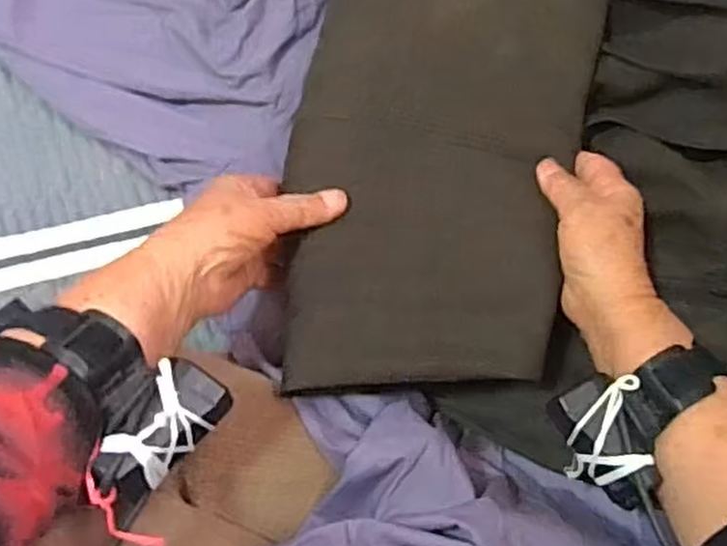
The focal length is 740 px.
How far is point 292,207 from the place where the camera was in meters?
0.467

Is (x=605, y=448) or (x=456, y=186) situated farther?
(x=456, y=186)

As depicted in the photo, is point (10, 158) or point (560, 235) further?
point (10, 158)

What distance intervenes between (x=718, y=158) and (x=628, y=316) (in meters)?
0.149

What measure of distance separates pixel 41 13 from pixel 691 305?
51.7cm

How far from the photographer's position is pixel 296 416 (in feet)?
1.526

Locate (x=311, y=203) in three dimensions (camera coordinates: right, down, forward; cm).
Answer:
(-3.1, -4.3, 47.4)

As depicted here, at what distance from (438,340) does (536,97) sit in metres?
0.183

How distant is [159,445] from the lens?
371 millimetres

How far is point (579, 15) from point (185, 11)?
0.971 ft

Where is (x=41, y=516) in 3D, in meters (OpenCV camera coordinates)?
(-0.146, 0.112, 0.351)

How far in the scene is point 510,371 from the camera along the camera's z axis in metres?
0.453

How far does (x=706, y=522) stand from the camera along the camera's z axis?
1.201ft

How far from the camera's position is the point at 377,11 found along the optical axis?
51.7 cm

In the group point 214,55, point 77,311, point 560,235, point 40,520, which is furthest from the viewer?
point 214,55

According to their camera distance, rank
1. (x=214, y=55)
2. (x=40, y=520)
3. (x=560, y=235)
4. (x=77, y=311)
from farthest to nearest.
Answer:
(x=214, y=55)
(x=560, y=235)
(x=77, y=311)
(x=40, y=520)

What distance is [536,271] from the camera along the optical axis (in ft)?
1.553

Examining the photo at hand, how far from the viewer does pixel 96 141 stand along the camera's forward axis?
587 mm

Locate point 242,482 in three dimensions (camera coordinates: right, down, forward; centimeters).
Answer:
(-7.0, 12.4, 44.1)

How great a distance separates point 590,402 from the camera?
1.324 feet

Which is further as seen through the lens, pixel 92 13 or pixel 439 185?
pixel 92 13

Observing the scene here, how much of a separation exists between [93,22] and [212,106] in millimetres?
111

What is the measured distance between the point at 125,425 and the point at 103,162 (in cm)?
27.7
